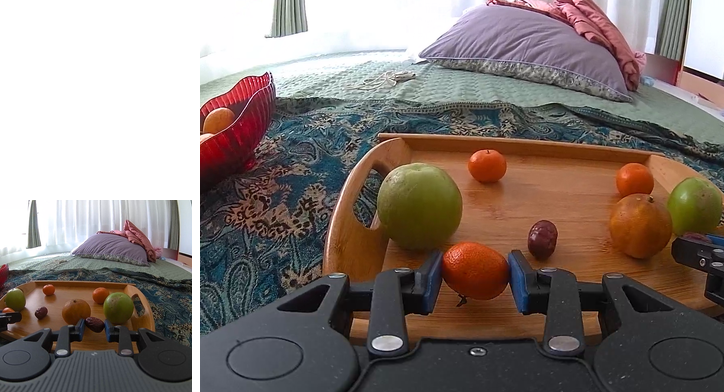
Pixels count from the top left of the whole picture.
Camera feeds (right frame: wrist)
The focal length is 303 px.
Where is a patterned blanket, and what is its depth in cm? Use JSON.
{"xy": [257, 220], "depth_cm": 21.7}
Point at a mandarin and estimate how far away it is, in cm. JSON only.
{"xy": [475, 270], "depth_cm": 13.5}
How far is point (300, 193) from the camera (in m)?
0.252
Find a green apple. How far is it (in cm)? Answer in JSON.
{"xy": [418, 206], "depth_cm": 18.2}
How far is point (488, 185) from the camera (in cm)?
28.7
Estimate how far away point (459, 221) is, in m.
0.202
